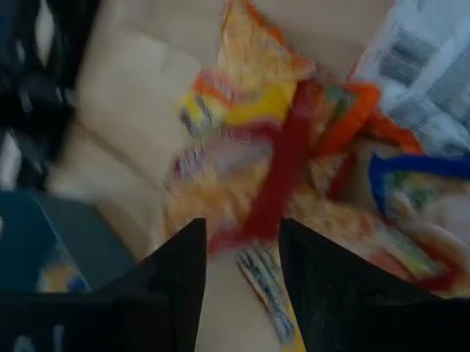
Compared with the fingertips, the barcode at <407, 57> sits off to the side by 90 millimeters to the right.
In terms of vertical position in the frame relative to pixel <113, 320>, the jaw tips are further up.
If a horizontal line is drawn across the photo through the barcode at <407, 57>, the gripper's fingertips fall below it.
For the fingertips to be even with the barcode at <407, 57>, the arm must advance 83 millimeters.
